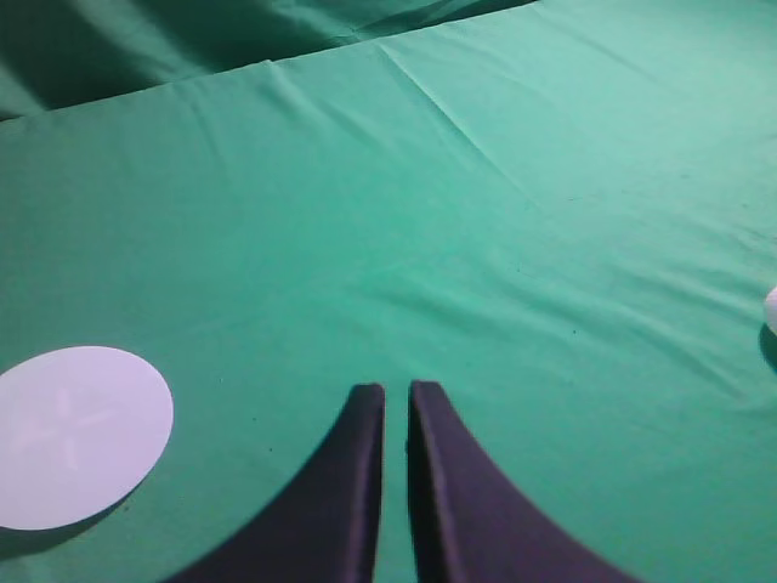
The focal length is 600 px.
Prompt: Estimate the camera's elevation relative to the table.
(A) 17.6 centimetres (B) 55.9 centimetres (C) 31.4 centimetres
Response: C

